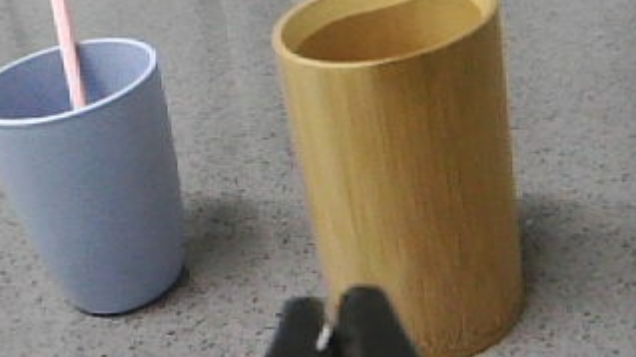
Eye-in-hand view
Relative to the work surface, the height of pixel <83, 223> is 5.5 cm.
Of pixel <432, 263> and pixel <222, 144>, pixel <222, 144> is lower.
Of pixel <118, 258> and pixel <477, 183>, pixel <118, 258> is lower.
